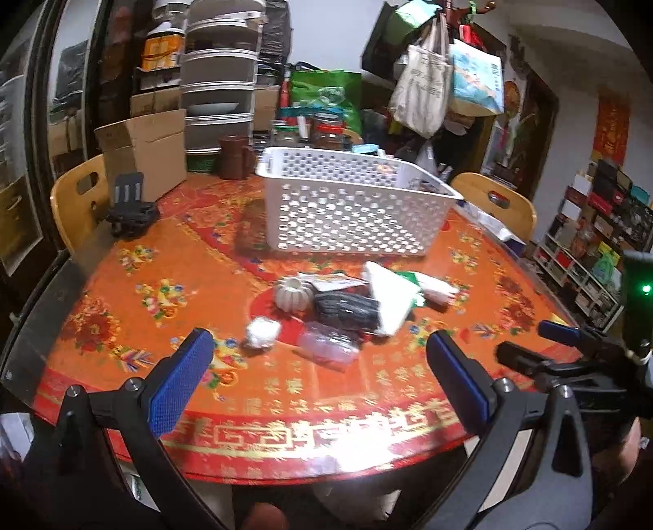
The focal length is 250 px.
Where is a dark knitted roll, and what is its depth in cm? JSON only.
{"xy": [347, 310], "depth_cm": 24.0}
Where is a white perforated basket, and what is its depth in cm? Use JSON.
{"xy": [347, 212], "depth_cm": 32.3}
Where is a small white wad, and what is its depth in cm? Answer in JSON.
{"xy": [263, 332], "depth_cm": 22.5}
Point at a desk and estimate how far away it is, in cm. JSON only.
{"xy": [123, 294], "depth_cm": 25.4}
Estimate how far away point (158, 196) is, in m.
0.479
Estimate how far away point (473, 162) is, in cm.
187.0
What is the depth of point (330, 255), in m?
0.387
